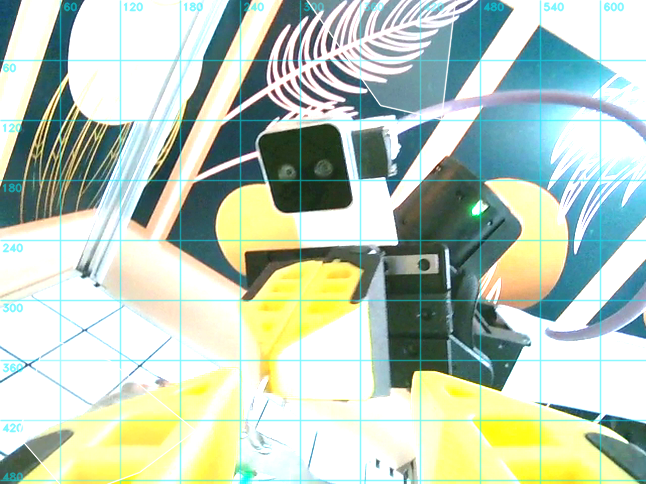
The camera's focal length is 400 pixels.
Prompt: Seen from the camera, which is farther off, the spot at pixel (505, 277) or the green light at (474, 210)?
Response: the spot at pixel (505, 277)

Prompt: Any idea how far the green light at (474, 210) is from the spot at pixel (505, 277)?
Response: 18.9 in

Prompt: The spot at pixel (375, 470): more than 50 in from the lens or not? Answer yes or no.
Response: no

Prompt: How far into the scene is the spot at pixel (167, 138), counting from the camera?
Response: 27.4 in

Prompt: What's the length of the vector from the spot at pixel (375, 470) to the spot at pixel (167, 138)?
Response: 26.9 in

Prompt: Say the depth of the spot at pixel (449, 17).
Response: 23.0 in

